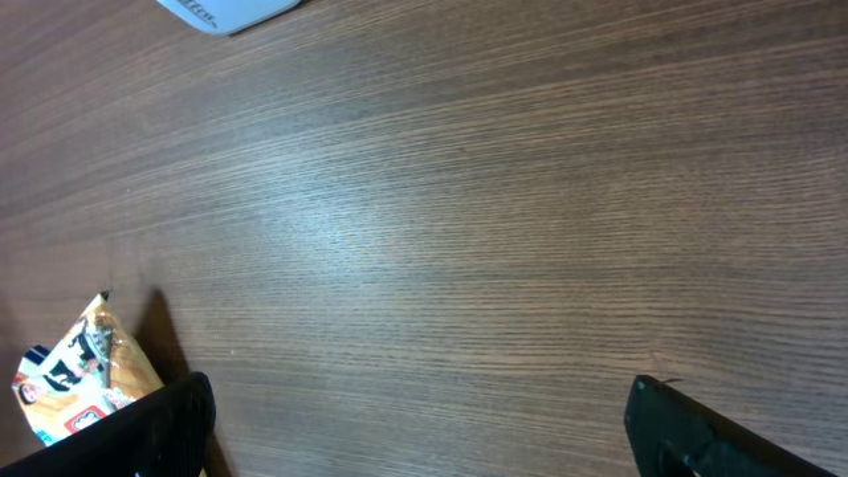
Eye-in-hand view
In this image, the depth of the packet seen at (81,379) is roughly 0.30m.
To center on the packet seen at (81,379), the arm must translate left.
